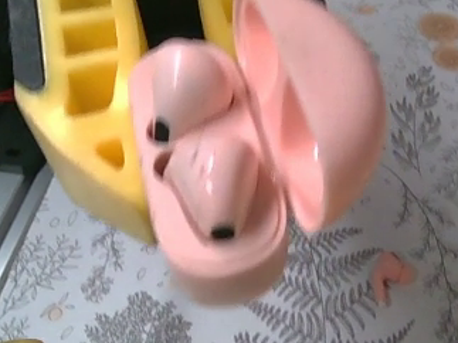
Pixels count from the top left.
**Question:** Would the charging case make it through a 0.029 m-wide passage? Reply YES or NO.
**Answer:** NO

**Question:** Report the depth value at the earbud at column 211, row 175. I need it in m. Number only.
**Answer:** 0.079

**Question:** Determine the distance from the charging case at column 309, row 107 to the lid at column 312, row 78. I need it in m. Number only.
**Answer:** 0.005

